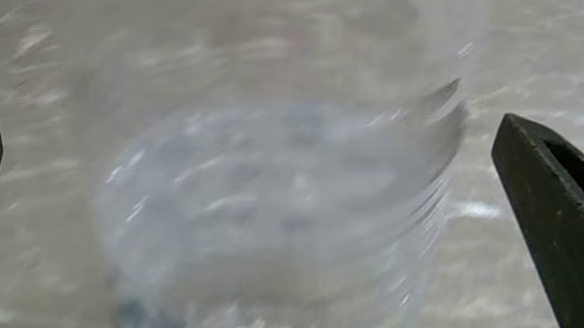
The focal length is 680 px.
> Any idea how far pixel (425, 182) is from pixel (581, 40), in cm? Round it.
roughly 15 centimetres
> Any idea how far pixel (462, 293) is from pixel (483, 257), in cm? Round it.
roughly 2 centimetres
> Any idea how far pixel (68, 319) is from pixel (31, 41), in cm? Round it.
roughly 20 centimetres
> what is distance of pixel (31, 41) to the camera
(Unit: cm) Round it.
roughly 36 centimetres
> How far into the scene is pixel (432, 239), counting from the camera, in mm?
roughly 246 millimetres
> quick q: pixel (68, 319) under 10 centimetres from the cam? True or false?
false
